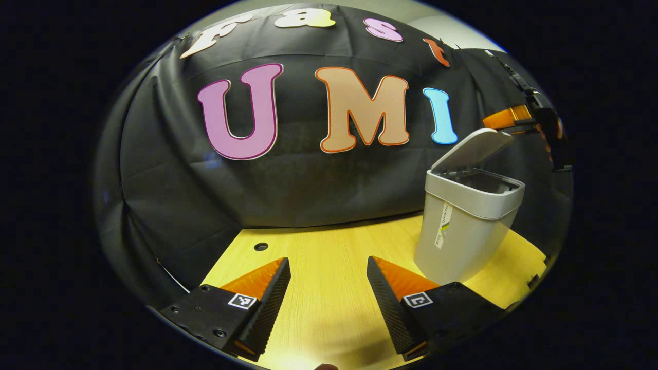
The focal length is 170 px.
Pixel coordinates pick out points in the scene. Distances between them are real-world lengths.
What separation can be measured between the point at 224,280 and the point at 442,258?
54.4 cm

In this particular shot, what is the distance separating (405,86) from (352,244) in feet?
2.135

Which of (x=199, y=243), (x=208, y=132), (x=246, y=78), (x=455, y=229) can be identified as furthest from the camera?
(x=199, y=243)

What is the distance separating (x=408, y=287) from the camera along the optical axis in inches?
3.21

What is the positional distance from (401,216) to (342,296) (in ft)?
1.521

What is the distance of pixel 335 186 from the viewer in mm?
519

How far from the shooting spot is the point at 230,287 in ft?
0.254

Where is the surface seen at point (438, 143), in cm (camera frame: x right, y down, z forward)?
(43.9, -21.0, 51.7)

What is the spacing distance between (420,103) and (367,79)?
9.02 inches

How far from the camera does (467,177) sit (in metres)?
0.301

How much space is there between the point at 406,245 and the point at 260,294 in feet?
1.621

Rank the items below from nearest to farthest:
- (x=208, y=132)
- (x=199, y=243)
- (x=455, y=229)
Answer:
(x=455, y=229) → (x=208, y=132) → (x=199, y=243)

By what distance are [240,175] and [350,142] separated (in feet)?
1.168

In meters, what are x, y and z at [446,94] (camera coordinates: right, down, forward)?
(0.526, -0.480, 0.458)

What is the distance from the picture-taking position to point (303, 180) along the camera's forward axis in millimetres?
497

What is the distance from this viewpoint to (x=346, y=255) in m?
0.449

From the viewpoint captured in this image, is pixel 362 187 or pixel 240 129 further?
pixel 362 187

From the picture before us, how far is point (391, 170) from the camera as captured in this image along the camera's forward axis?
0.526 meters

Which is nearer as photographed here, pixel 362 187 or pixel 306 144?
pixel 306 144

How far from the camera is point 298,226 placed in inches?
22.86

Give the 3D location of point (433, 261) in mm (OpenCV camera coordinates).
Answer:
(241, 186, 284)

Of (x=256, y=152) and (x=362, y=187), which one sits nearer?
(x=256, y=152)

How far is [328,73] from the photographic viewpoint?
36.7 cm
